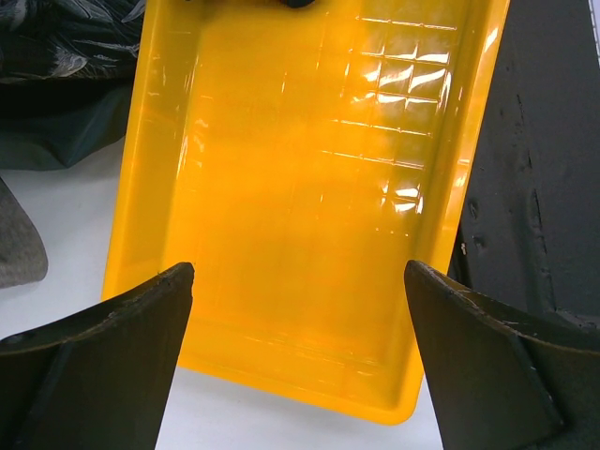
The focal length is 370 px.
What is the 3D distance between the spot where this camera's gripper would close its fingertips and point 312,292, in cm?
17.3

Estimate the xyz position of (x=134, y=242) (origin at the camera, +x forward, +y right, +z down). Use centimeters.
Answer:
(29.3, -13.6, 1.2)

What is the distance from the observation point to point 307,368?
0.29 meters

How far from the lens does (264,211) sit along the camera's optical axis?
321 mm

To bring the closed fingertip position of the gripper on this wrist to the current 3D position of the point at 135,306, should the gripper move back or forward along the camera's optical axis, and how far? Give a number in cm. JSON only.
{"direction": "back", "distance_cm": 5.1}

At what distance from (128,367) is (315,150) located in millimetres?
245

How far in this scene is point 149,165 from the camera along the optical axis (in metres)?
0.29

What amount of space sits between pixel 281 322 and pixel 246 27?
25.9 centimetres

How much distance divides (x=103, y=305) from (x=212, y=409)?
288 millimetres

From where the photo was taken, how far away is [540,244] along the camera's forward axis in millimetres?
287

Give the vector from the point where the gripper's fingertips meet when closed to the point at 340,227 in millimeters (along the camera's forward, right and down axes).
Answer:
(162, 34, -18)

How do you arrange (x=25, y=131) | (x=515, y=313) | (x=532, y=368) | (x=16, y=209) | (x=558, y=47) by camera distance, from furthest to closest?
(x=16, y=209) > (x=558, y=47) > (x=25, y=131) > (x=515, y=313) > (x=532, y=368)

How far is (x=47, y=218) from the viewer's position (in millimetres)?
362

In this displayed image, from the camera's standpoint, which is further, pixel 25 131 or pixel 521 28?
pixel 521 28

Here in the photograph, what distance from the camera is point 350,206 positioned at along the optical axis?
30.9 centimetres

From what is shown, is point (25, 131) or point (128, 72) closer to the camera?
point (25, 131)

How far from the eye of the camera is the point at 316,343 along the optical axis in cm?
32.0

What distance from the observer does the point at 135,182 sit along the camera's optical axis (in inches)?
11.06

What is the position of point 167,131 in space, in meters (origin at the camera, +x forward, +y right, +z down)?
(0.307, -0.114, -0.081)

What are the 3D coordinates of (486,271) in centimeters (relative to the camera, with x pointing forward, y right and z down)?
(29.7, 14.9, 3.6)

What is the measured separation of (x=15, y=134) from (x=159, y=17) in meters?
0.13

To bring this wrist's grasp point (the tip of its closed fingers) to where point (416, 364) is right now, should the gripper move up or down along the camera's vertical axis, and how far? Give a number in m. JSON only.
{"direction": "down", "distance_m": 0.077}

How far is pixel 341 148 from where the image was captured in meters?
0.31

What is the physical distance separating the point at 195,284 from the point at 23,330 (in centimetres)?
19.9

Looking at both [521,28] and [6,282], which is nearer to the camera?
[521,28]

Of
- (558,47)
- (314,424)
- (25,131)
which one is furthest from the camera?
(314,424)

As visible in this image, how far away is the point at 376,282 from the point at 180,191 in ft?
0.63
